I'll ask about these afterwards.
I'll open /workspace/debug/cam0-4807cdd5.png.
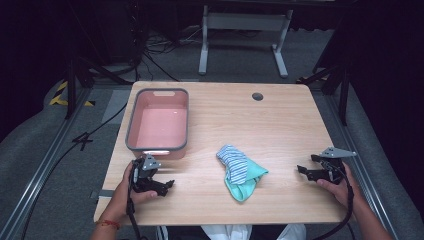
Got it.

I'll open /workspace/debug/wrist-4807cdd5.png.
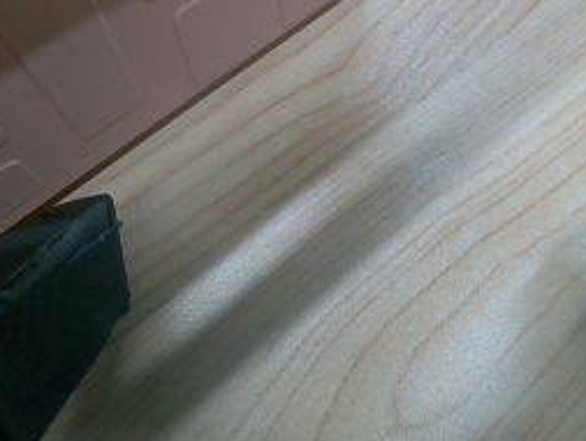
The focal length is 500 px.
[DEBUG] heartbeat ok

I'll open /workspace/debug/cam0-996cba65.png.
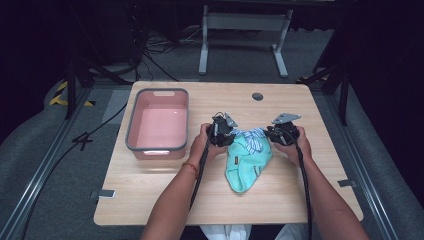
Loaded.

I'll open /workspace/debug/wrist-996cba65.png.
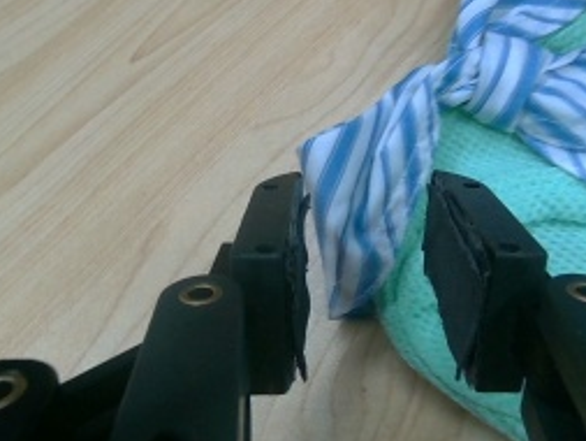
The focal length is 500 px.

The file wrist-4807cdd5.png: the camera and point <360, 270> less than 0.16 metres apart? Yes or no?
Yes
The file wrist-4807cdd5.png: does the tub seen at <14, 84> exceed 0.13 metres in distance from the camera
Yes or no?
No
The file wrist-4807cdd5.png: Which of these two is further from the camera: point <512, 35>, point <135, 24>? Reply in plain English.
Of point <512, 35> and point <135, 24>, the one with the larger depth is point <512, 35>.
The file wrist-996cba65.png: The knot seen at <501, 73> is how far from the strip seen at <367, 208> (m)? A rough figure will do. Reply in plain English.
The strip seen at <367, 208> and the knot seen at <501, 73> sit about 0.06 metres from each other.
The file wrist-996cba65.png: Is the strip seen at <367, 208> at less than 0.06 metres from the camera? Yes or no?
No
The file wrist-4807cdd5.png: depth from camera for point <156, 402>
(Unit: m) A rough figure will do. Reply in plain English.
Measured from the camera, point <156, 402> is 0.09 metres away.
